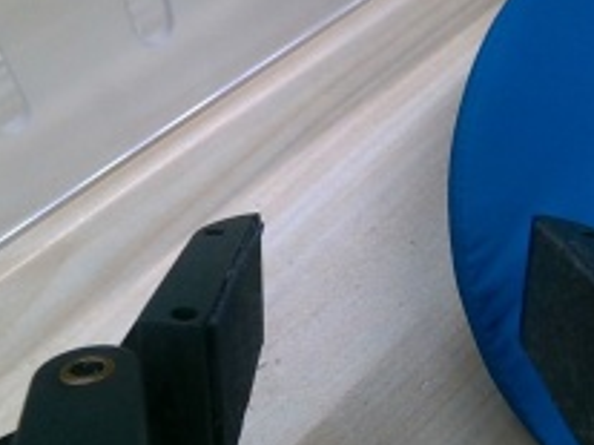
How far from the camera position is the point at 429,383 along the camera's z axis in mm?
127

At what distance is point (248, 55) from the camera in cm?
18.1

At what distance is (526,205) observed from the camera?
129 mm

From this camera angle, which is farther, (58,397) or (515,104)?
(515,104)

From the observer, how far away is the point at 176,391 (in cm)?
7.6

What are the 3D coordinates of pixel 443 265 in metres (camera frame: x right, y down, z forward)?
(0.034, 0.010, 0.143)

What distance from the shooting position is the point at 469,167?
126 mm

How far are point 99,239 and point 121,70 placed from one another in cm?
4.1

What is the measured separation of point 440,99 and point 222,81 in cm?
6.1

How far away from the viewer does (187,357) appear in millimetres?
75

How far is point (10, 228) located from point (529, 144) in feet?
0.413

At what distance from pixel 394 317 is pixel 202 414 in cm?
7.0

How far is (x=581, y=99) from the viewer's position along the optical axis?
148 mm

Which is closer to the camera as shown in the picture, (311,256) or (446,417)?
(446,417)

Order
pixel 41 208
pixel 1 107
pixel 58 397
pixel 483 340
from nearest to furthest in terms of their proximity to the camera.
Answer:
pixel 58 397 → pixel 483 340 → pixel 1 107 → pixel 41 208

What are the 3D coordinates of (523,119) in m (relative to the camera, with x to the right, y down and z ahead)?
(0.052, -0.024, 0.140)

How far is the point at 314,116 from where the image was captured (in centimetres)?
17.6

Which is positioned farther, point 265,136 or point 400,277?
point 265,136

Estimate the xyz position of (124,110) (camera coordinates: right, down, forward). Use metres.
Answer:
(-0.042, -0.028, 0.162)

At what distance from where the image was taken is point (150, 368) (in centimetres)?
7.6

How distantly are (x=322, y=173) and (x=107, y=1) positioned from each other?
0.205ft

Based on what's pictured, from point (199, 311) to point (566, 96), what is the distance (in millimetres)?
112

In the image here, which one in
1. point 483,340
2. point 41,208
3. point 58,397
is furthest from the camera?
point 41,208
